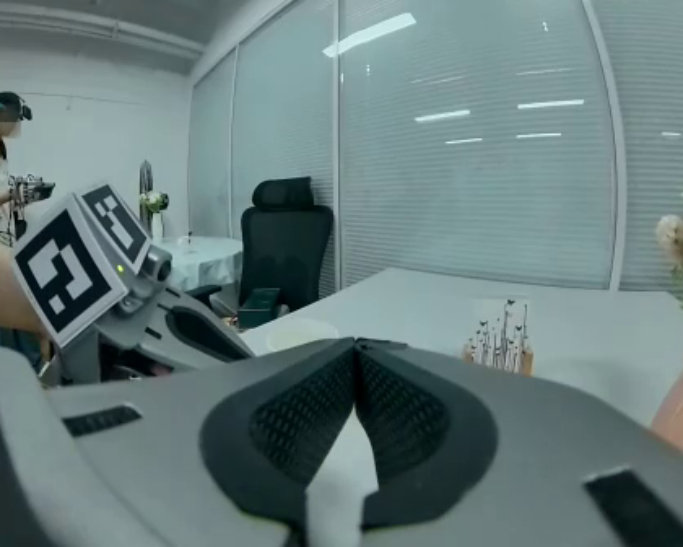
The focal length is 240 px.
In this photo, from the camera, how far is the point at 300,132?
119.5 cm

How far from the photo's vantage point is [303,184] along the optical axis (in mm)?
1149

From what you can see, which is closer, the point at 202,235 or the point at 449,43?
the point at 449,43

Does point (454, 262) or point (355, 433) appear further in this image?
point (454, 262)

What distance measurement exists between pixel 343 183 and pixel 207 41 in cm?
267.8

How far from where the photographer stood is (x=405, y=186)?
35.68 inches

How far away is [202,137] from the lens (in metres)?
2.02

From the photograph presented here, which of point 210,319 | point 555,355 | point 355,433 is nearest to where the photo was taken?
point 210,319

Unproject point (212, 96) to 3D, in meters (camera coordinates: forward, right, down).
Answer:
(1.797, -1.275, -1.606)

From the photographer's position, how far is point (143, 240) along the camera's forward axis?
0.16 meters

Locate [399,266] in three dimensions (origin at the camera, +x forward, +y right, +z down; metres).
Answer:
(1.017, 0.241, -0.027)

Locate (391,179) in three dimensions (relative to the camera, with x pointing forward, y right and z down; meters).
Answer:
(0.937, 0.204, -0.379)

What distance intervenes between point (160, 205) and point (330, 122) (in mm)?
1550

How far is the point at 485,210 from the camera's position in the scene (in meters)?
0.74

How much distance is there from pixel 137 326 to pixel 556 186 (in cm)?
96.4

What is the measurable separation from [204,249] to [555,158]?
1.75 meters

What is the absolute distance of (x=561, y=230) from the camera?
1.987 feet

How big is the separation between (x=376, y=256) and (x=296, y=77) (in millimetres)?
1129

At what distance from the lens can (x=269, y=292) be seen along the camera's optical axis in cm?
119.1

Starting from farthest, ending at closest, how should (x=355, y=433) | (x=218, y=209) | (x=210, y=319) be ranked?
1. (x=218, y=209)
2. (x=355, y=433)
3. (x=210, y=319)

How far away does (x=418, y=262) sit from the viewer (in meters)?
0.96

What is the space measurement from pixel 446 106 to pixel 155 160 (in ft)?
9.61

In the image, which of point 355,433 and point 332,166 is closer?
point 355,433
